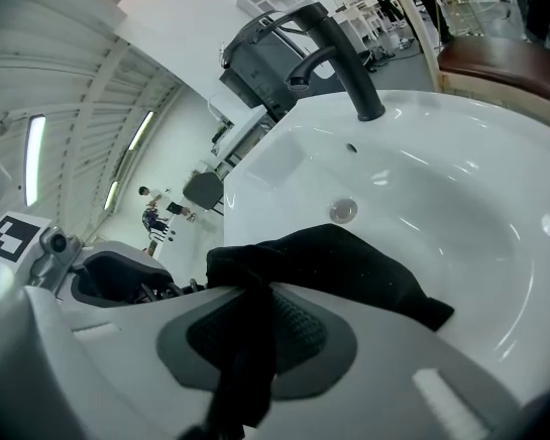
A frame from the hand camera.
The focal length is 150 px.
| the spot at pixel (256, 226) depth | 0.31 m |
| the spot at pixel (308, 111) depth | 0.36 m |
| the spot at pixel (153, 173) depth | 3.60 m |
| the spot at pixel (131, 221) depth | 3.73 m |
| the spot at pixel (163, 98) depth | 2.85 m |
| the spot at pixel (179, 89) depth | 2.79 m |
